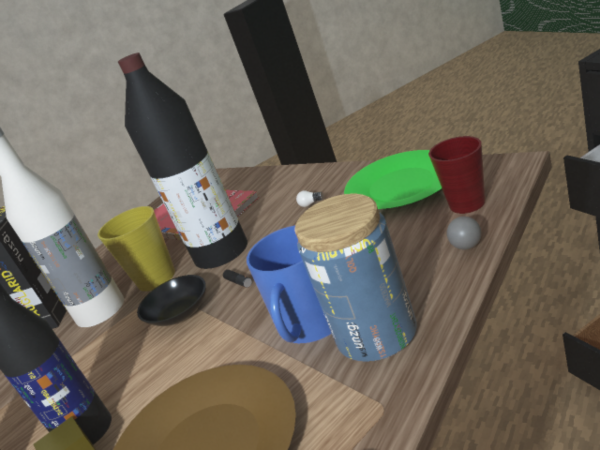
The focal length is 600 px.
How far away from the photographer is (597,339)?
163.1 centimetres

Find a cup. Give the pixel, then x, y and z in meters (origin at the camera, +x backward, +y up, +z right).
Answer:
(139, 247), at (-0.846, -0.031, -0.226)

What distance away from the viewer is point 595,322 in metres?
1.602

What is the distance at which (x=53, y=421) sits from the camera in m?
0.619

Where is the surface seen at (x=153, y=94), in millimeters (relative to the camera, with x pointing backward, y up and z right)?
(-778, 169, -189)

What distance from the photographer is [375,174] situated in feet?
3.117

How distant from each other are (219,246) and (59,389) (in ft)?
1.051

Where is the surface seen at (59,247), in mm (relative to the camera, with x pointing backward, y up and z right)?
(-800, -29, -319)

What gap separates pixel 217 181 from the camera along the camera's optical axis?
2.800 feet

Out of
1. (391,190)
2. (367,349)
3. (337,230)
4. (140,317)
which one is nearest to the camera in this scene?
(337,230)

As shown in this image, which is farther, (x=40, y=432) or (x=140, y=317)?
(x=140, y=317)

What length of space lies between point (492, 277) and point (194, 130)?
0.429 metres

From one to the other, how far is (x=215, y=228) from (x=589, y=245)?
5.391 feet

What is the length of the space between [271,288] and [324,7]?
3284 millimetres

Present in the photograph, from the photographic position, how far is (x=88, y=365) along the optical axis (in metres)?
0.776

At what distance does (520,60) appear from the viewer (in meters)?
3.734

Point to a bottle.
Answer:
(180, 167)

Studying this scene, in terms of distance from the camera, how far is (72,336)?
853mm

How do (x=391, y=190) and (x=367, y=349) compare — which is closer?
(x=367, y=349)
